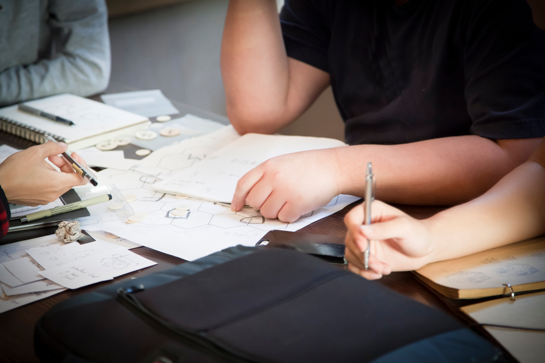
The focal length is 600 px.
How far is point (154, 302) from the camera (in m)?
0.57
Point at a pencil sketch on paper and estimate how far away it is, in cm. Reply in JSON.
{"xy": [200, 213], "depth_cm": 88.0}
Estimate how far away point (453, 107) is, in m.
1.00
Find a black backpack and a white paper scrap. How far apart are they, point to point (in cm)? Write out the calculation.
Black backpack: at (253, 317), depth ≈ 54.6 cm
White paper scrap: at (98, 268), depth ≈ 73.5 cm
Difference in the image plane ≈ 19.7 cm
Depth difference = 73.5 − 54.6 = 18.9 cm
Total distance = √(difference in the image plane² + depth difference²) = √(19.7² + 18.9²) = 27.3 cm
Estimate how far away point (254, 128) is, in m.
1.21
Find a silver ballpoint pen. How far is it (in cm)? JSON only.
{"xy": [368, 209], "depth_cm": 63.4}
